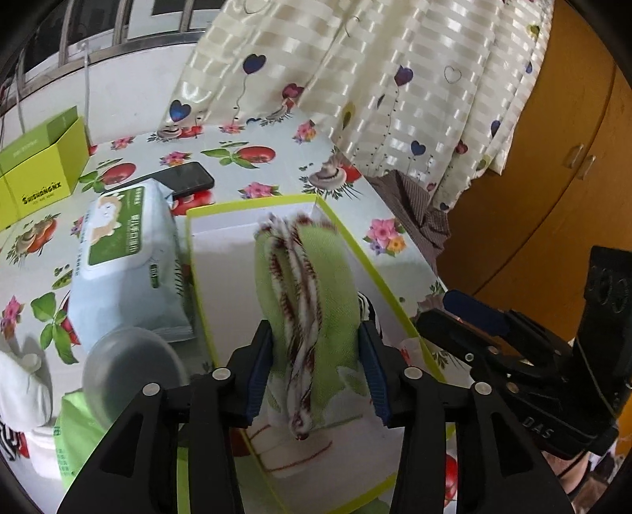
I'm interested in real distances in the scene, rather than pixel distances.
Pixel 482,199 and pixel 450,171 are 7 inches apart.
The depth at pixel 482,199 is 28 inches.
distance from pixel 135,355 to pixel 369,330 is roughly 5 inches
The direct distance between pixel 304,297 and pixel 130,240 works out to 5 inches.
Comparing pixel 304,297 and pixel 450,171, the smaller distance from the camera belongs to pixel 304,297.
Measured from the camera, pixel 130,240 is 5 inches away.
Relative to the camera, pixel 369,330 sits at a depth of 4 inches.
